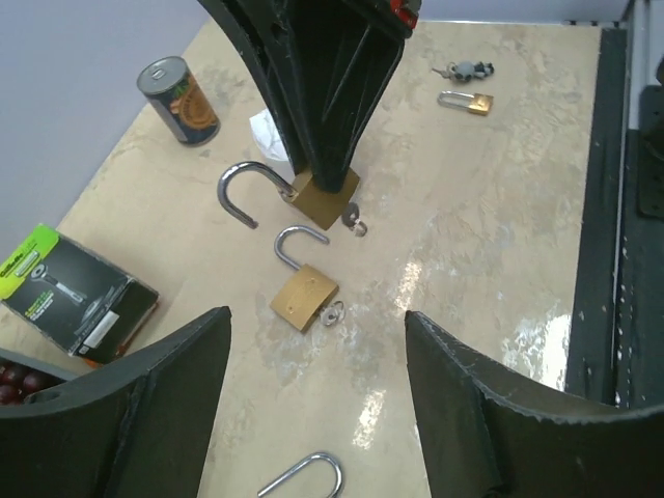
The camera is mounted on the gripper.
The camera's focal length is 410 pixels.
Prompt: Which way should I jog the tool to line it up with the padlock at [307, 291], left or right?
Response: Left for the padlock at [307, 291].

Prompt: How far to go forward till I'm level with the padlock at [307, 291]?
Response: It's 192 millimetres.

